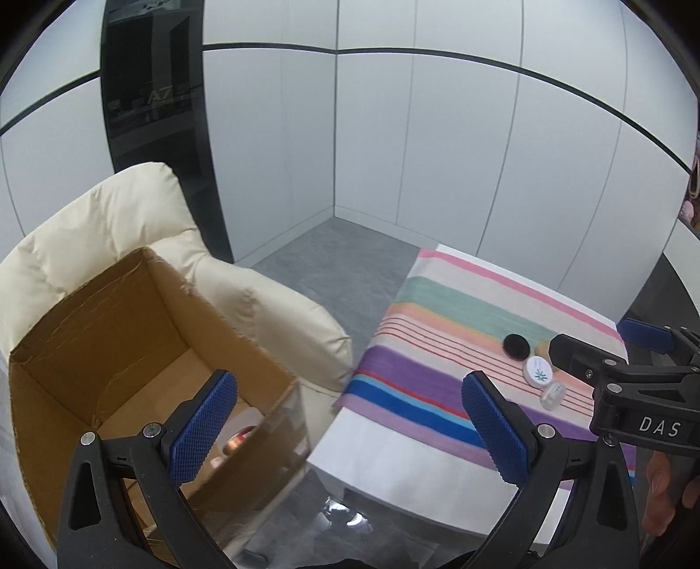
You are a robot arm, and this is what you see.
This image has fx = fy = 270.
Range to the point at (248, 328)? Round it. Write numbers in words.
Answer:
forty-two centimetres
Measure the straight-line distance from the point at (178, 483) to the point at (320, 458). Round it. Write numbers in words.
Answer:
twenty-six centimetres
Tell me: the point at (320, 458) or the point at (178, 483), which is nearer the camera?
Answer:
the point at (178, 483)
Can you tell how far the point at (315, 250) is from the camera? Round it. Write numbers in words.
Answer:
one hundred thirty-eight centimetres
